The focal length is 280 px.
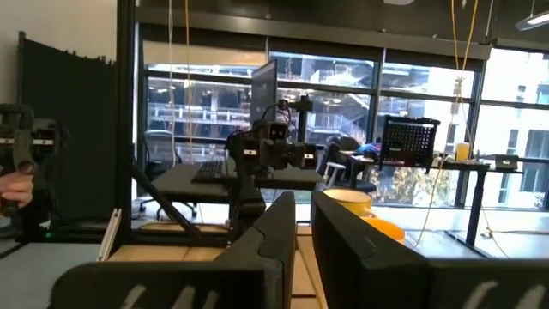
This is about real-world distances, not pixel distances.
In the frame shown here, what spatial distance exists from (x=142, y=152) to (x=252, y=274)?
13.769 feet

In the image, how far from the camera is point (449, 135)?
4.323 metres

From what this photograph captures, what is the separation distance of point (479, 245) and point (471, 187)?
1512 mm

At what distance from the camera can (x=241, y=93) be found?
157.81 inches

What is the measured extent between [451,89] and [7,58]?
18.002 feet

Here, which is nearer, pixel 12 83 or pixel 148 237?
pixel 148 237

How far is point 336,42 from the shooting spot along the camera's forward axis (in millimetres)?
4018

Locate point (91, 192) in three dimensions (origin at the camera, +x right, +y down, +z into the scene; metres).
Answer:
(-2.147, 0.421, 3.157)

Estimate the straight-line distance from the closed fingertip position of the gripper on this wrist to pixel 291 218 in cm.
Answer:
3.0

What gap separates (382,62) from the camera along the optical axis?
13.570 ft

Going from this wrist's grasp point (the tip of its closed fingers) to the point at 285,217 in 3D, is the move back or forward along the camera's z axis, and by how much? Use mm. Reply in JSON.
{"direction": "back", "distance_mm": 29}

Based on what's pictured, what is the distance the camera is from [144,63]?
3.918 metres

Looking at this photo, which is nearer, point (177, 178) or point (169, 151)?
point (177, 178)

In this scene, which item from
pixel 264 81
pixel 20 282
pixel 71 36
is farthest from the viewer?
pixel 71 36

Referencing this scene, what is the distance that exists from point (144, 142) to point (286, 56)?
2374 mm

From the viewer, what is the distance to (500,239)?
3360 mm

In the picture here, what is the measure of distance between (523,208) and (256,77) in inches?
208.32

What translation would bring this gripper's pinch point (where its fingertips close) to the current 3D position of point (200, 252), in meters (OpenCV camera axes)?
(-0.240, 0.263, 0.698)

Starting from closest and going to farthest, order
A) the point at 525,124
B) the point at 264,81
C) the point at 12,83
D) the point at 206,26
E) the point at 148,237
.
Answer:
the point at 148,237 < the point at 264,81 < the point at 12,83 < the point at 206,26 < the point at 525,124

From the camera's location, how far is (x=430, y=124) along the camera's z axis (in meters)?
2.432

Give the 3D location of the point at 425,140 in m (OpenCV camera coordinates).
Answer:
(1.298, -0.137, 2.459)

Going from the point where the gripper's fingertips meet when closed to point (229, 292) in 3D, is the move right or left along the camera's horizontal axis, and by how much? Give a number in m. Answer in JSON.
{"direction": "left", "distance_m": 0.017}

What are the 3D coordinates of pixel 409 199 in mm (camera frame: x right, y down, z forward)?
(1991, 668, 4247)

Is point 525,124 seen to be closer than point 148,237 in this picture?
No

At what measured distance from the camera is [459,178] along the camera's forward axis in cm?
431.3

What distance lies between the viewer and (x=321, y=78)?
414.9 cm

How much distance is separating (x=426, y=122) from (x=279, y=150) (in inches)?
88.52
